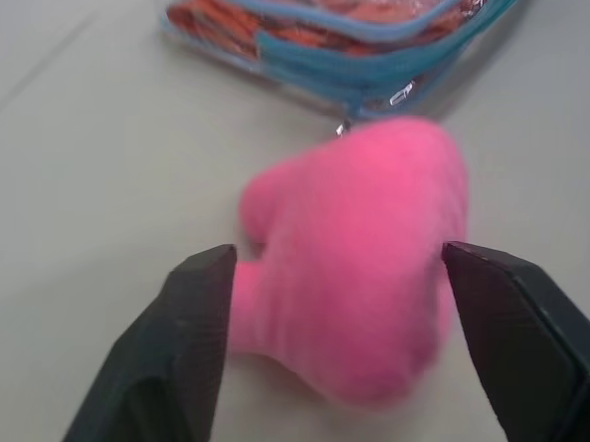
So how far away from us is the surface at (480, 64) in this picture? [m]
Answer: 0.214 meters
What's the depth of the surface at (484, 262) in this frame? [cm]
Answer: 8.0 centimeters
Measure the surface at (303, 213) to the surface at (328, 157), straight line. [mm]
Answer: 18 millimeters
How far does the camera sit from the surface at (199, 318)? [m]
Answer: 0.068 meters
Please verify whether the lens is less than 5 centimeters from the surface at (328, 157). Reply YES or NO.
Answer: NO
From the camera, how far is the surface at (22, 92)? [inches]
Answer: 10.6 inches
